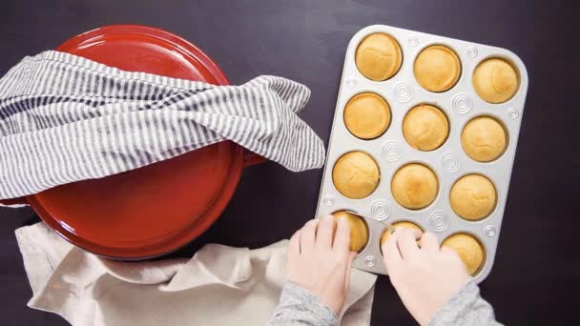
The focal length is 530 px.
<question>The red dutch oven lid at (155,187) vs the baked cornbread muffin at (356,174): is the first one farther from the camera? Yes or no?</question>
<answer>no</answer>
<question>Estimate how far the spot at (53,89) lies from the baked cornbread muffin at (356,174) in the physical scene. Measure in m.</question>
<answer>0.431 meters</answer>
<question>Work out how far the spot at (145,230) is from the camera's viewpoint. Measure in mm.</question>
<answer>672 millimeters</answer>
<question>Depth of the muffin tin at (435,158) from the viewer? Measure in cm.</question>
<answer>82.1 centimeters</answer>
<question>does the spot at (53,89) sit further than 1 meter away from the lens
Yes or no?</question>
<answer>no</answer>
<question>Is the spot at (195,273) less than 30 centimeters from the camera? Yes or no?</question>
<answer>no</answer>
